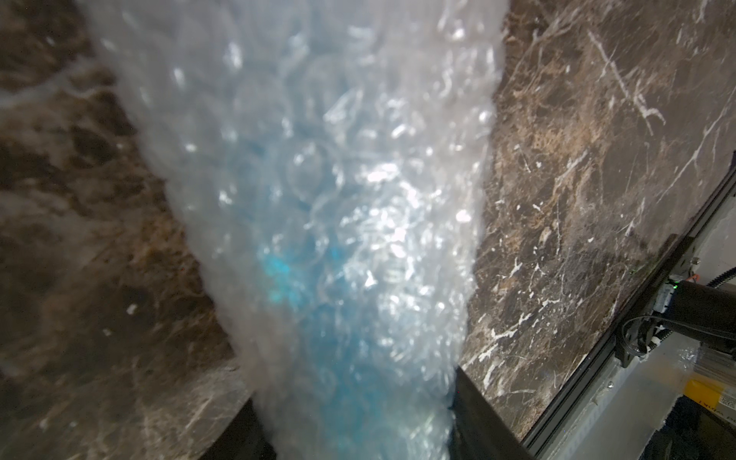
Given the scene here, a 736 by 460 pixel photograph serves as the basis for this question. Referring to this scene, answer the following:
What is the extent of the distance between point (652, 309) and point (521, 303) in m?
0.272

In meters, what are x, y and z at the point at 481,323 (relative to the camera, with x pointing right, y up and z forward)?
(0.080, -0.060, 0.177)

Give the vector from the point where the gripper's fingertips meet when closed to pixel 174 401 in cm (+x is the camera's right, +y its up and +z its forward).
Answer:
(-7.1, -1.0, 0.1)

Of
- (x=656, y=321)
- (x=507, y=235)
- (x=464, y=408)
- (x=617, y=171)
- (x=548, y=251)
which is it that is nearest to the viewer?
(x=464, y=408)

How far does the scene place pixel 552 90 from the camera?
0.523 ft

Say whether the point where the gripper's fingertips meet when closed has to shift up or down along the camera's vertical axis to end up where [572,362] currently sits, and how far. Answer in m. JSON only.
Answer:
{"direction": "down", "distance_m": 0.080}

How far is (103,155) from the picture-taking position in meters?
0.073

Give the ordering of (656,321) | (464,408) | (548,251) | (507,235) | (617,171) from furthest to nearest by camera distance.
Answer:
(656,321) > (617,171) > (548,251) > (507,235) > (464,408)

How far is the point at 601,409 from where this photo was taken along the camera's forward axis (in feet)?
1.100

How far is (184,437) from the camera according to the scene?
10.0 cm

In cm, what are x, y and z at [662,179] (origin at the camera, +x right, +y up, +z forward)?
(32.3, 5.1, 27.9)

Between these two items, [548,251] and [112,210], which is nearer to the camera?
[112,210]

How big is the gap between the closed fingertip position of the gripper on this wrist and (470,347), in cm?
11.2

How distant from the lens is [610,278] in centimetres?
27.1

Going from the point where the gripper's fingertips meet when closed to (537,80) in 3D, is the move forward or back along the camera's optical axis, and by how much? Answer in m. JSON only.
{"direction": "forward", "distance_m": 0.056}

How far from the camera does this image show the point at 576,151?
18.7cm

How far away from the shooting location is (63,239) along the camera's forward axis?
0.073m

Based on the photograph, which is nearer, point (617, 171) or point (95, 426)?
point (95, 426)

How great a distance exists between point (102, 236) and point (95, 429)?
63mm

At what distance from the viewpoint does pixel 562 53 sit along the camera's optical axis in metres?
0.157

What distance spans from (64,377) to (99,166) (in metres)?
0.063

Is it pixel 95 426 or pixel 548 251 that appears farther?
pixel 548 251

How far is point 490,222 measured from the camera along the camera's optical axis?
0.522ft

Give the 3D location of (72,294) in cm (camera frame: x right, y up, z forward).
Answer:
(-8.7, -1.8, 7.6)

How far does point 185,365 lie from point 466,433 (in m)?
0.097

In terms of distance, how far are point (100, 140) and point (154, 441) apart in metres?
0.100
